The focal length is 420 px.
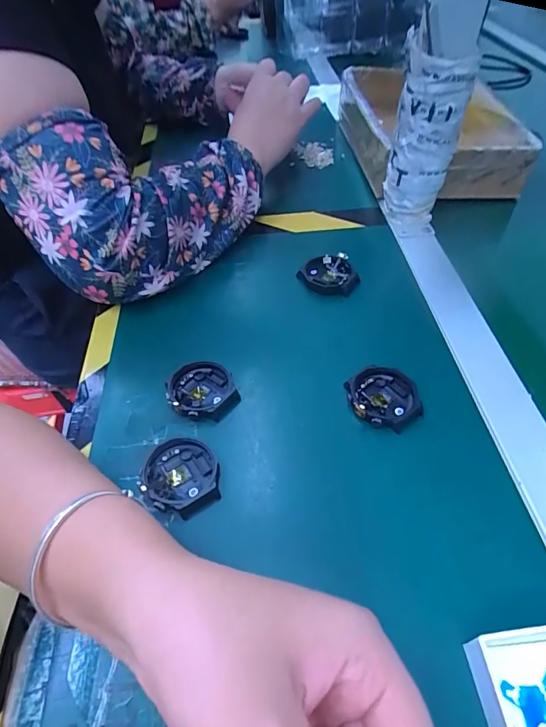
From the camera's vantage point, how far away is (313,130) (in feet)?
2.073

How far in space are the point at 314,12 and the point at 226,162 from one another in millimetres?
741

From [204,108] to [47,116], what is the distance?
0.401m

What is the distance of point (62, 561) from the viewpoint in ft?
0.559

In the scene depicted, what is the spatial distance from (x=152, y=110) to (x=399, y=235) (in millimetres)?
510

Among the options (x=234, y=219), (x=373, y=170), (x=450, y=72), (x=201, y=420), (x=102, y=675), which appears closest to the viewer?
(x=102, y=675)

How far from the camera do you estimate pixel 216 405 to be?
1.016 feet

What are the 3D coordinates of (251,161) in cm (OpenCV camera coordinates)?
(-2.3, -21.2, 45.6)

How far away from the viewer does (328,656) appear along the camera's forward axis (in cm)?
13.8

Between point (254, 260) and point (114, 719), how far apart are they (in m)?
0.379

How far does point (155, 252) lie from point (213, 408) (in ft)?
0.533

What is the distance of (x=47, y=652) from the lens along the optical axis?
0.700 ft

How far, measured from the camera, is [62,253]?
35.3cm

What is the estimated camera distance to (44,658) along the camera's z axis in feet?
0.695

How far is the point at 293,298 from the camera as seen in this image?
16.07 inches

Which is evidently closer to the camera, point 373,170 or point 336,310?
point 336,310

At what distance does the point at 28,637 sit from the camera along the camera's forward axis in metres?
0.218

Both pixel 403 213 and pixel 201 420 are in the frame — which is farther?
pixel 403 213

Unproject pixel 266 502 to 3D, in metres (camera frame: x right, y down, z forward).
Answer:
(-0.004, 0.089, 0.266)

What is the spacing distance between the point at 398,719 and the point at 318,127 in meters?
0.692

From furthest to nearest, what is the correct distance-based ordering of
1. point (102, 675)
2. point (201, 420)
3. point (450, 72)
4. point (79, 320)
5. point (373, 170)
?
point (79, 320) → point (373, 170) → point (450, 72) → point (201, 420) → point (102, 675)

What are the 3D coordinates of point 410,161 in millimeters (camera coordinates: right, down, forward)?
(133, -196, 421)

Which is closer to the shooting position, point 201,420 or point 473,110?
point 201,420
